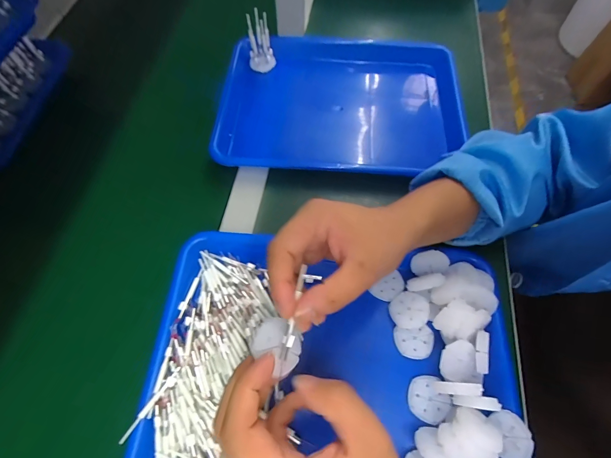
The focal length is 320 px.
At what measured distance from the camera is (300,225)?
0.23 m

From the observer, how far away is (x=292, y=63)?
0.50 meters

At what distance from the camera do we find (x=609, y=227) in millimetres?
253

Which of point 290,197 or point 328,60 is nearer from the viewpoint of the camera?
point 290,197

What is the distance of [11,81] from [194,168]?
1.057ft

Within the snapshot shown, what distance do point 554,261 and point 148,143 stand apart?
0.72 m

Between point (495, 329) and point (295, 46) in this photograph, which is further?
point (295, 46)

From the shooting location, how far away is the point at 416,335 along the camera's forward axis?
1.050ft

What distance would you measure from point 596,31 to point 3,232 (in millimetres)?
3025

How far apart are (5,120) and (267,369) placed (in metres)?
0.51

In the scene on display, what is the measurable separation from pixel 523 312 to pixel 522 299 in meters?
0.02

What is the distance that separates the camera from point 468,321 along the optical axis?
0.29 metres

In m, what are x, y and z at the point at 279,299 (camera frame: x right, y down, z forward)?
(-0.017, 0.047, 0.213)

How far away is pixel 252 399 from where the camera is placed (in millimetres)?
184

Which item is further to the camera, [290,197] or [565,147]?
[290,197]

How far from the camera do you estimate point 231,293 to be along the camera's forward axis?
0.33 meters

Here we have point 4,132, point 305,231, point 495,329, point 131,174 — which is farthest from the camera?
point 131,174

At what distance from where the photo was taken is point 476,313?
29.8 cm

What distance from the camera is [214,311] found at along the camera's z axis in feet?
1.07

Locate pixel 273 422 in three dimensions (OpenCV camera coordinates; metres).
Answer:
(-0.024, 0.144, 0.236)

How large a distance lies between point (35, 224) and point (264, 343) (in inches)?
27.88

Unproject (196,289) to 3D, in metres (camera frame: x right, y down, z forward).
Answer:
(-0.115, 0.064, 0.336)

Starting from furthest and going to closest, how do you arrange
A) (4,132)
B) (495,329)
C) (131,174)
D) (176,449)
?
(131,174)
(4,132)
(495,329)
(176,449)
